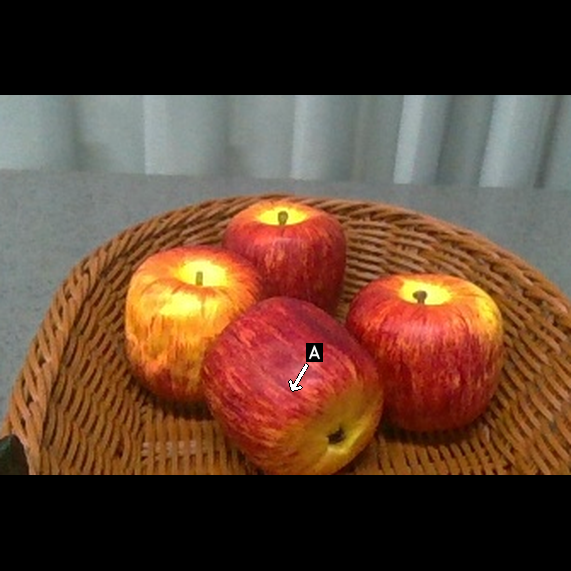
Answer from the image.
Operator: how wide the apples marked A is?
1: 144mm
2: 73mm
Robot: 2
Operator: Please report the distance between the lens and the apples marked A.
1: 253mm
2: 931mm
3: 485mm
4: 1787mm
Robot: 1
